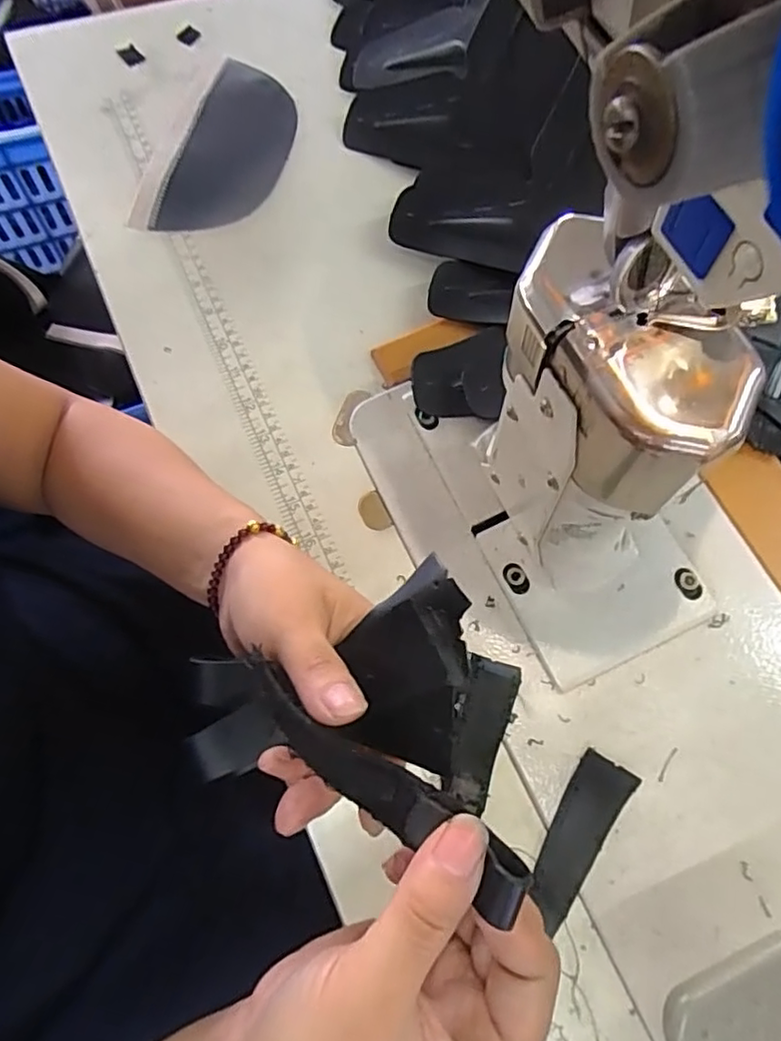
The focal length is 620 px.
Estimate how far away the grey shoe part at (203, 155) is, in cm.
47.9
